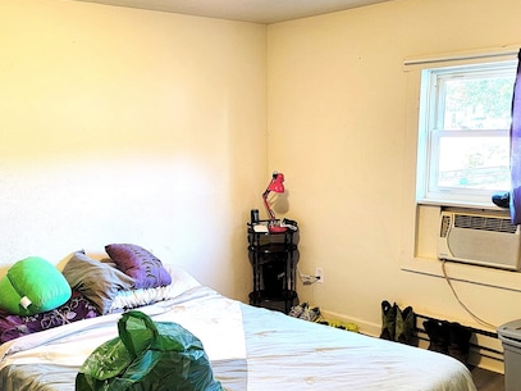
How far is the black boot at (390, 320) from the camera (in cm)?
386.9
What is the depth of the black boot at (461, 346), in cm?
352.7
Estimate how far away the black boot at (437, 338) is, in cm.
360.9
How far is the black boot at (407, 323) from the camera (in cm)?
377.5
